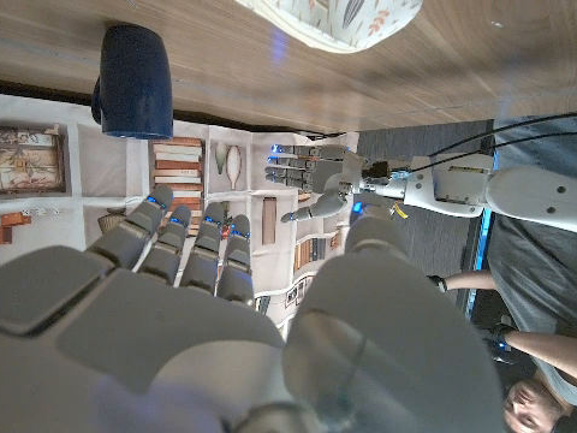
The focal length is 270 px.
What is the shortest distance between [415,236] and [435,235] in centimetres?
12.2

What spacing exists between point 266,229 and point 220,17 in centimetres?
72.5

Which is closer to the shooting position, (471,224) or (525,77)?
(525,77)

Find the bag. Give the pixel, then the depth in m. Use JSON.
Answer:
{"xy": [335, 18], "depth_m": 0.181}

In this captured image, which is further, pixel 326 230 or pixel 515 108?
pixel 326 230

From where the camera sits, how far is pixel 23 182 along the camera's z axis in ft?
1.487

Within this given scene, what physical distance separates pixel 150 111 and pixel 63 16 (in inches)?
4.55

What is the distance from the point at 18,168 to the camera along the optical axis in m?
0.444

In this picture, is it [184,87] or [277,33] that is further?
[184,87]

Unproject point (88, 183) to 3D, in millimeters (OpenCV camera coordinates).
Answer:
(-446, -69, 532)

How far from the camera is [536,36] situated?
1.107ft

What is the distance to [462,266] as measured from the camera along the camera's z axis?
6.149ft

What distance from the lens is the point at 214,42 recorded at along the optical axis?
12.43 inches

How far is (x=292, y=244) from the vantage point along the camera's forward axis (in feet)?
3.447

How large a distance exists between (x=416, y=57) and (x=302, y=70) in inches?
5.79

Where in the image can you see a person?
(540,362)

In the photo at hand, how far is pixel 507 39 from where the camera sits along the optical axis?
0.340 meters

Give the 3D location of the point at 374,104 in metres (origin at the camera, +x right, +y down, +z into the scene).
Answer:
(0.180, -0.226, 0.626)

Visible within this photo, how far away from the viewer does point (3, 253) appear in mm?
438
